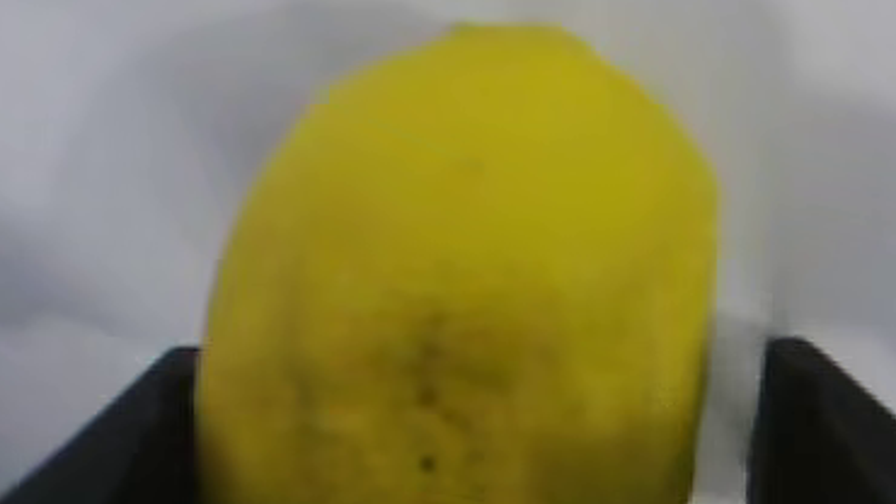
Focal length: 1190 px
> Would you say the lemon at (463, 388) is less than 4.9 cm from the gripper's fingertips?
yes
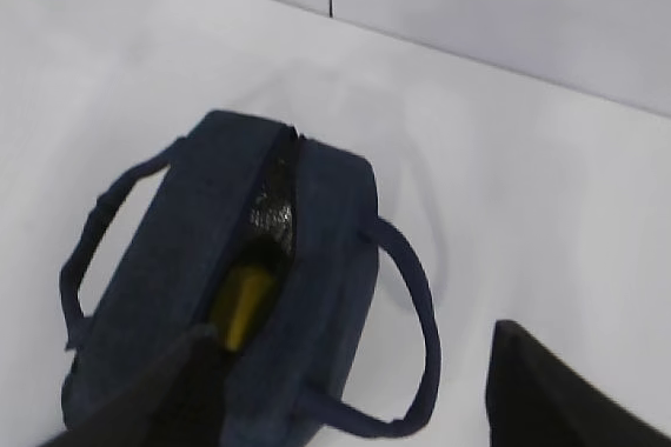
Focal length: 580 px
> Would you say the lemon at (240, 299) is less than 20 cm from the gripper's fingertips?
no
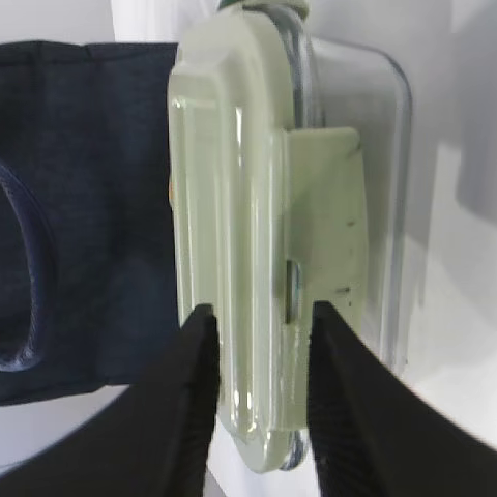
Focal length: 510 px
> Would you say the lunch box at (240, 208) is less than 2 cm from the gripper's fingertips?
no
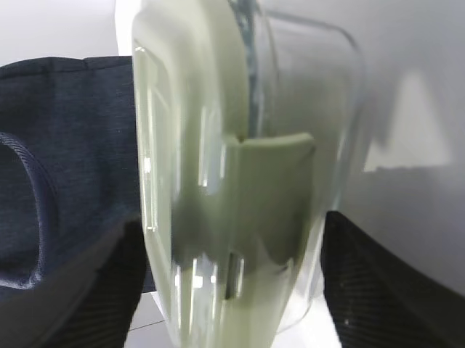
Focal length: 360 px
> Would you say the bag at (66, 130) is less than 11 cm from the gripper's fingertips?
no
